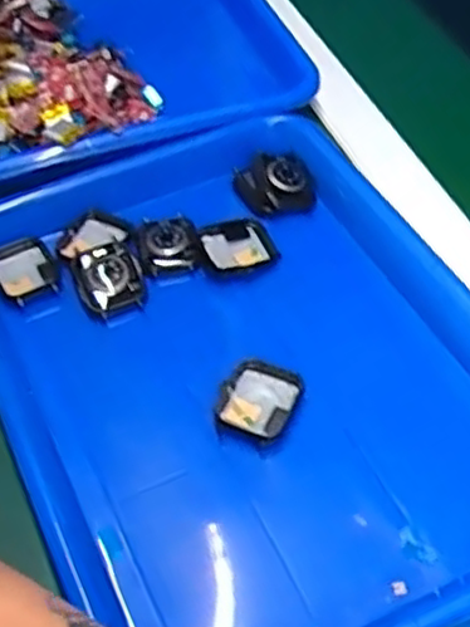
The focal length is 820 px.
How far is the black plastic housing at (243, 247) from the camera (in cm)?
49.9
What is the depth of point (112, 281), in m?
0.477
